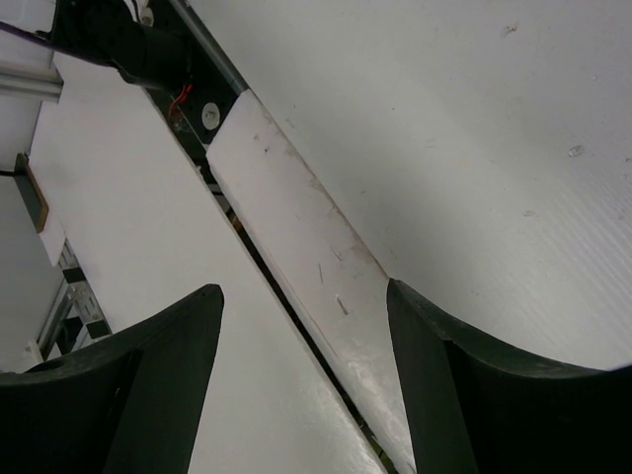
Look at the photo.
> What distance is the spot at (8, 222) from the camera at (cm)?
The spot at (8, 222) sits about 79.7cm away.
> What distance is the spot at (599, 182) from the camera at (cm)?
The spot at (599, 182) sits about 23.2cm away.
> What distance is the spot at (224, 221) from the camera at (cm)?
The spot at (224, 221) sits about 45.1cm away.
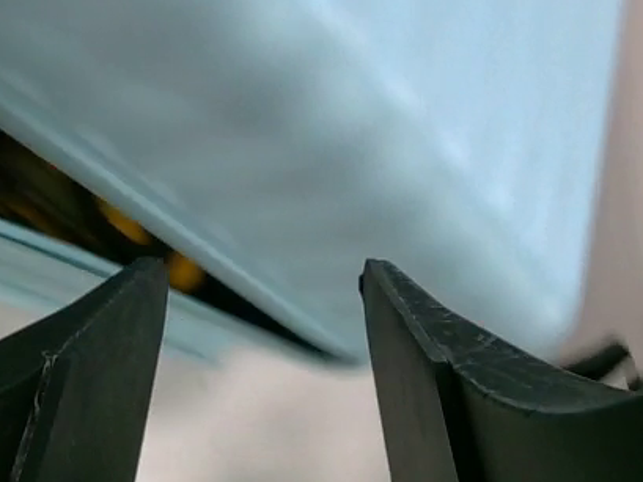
> What distance is the spot at (346, 339) from the camera at (cm)?
The spot at (346, 339) sits about 28.1cm away.
> What distance is the spot at (283, 383) from the camera at (cm)?
The spot at (283, 383) sits about 48.9cm away.
> What distance is the spot at (107, 452) from the camera at (cm)?
The spot at (107, 452) sits about 10.3cm away.
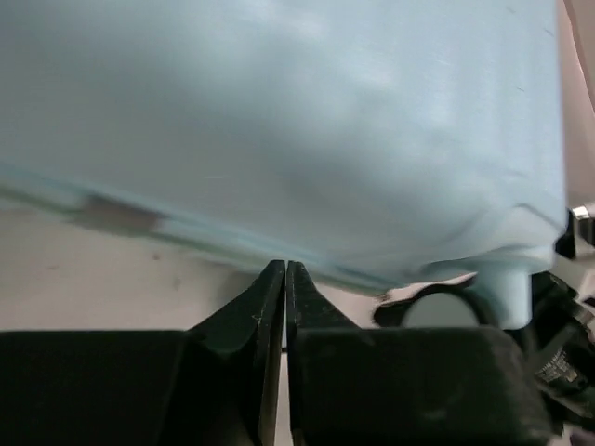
> What distance is the spot at (254, 340) from the camera at (cm)?
The spot at (254, 340) sits about 7.2cm away.
> What distance is the spot at (227, 336) from the camera at (cm)?
The spot at (227, 336) sits about 7.3cm away.
> What distance is the spot at (211, 319) from the camera at (cm)?
The spot at (211, 319) sits about 8.6cm away.
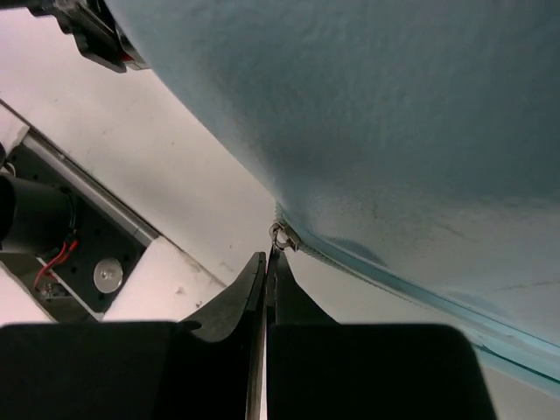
> What distance is the spot at (172, 207) from the camera at (cm)?
The spot at (172, 207) sits about 29.3cm away.
> What distance is the spot at (37, 304) from the camera at (cm)?
The spot at (37, 304) sits about 32.4cm away.
> What distance is the spot at (124, 122) from the camera at (cm)?
The spot at (124, 122) sits about 32.1cm away.
